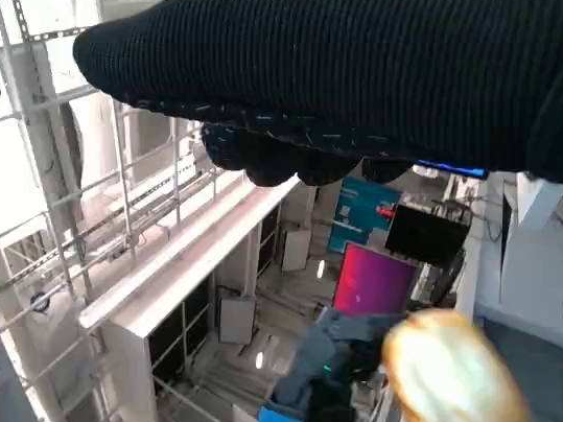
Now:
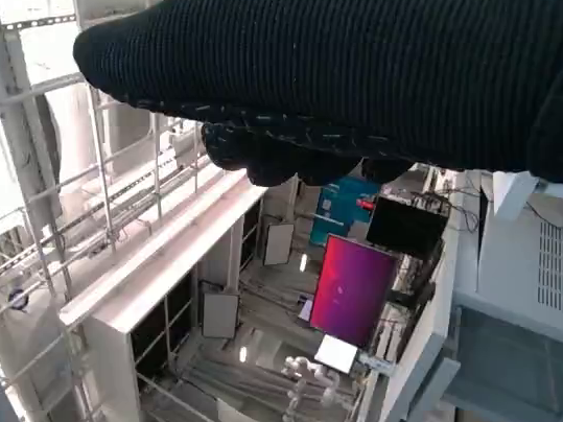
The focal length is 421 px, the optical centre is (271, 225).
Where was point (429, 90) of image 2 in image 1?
on the gripper
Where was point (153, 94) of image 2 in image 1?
on the gripper
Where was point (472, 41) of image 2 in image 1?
on the gripper
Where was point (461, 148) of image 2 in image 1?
on the gripper
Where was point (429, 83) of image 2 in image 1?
on the gripper
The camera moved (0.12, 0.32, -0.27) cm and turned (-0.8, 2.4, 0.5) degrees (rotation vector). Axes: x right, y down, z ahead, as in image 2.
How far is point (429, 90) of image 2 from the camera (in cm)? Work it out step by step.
In image 1: it moves with the camera, so can't triangulate
Depth ≈ 5.9 cm
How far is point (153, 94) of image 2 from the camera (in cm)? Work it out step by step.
In image 1: it moves with the camera, so can't triangulate
Depth ≈ 7.8 cm
